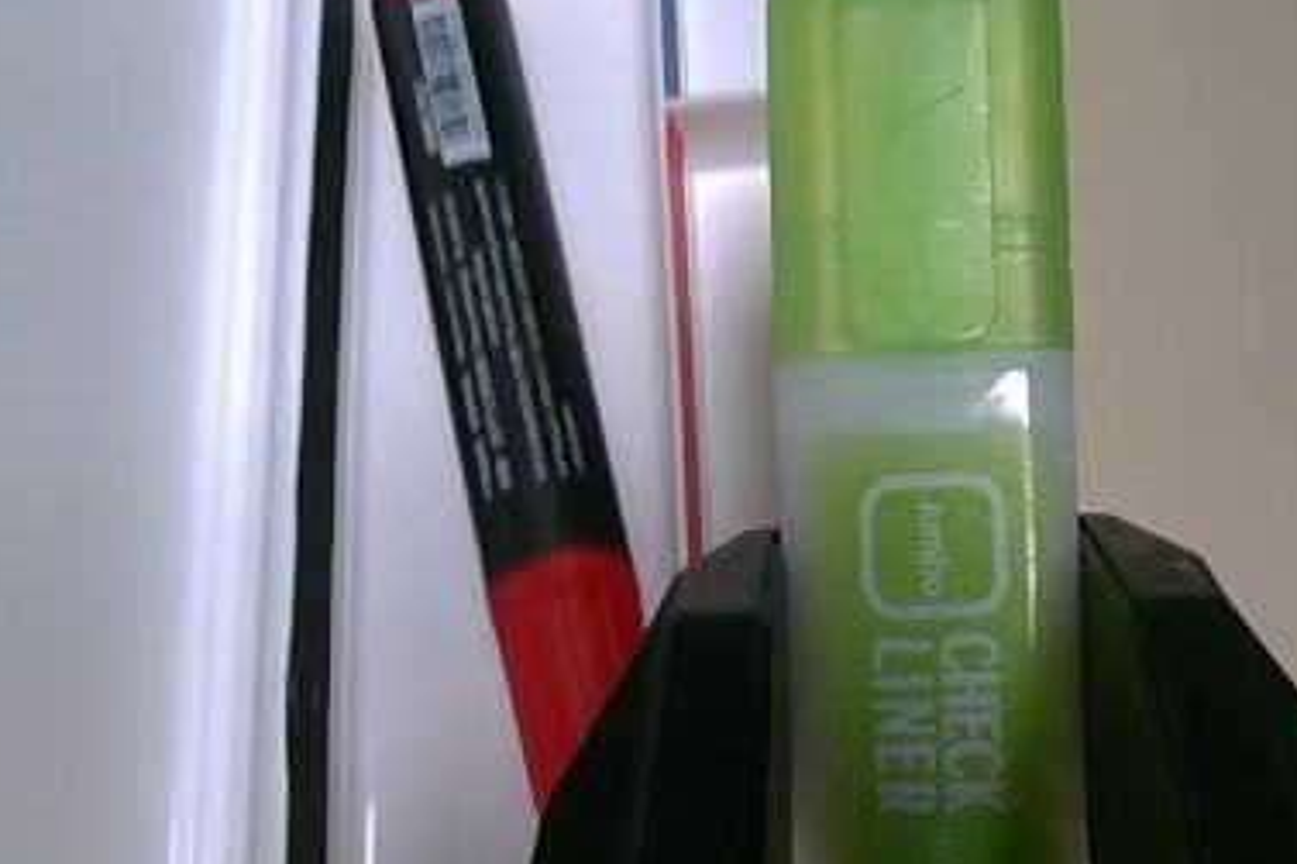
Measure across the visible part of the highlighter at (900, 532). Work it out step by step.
Physical span ≈ 2.3 cm
Opposite edges: (785, 536), (1074, 528)
Apparent span = √((1074 − 785)² + (536 − 528)²) = 289 px
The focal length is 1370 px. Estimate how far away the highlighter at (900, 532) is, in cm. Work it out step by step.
Distance = focal length × physical span / apparent span = 1370 × 2.3 / 289 = 10.9 cm
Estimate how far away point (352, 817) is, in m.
0.162
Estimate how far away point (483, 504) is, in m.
0.162
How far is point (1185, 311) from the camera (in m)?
0.176
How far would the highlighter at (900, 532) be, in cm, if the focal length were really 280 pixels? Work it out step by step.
Distance = focal length × physical span / apparent span = 280 × 2.3 / 289 = 2.2 cm
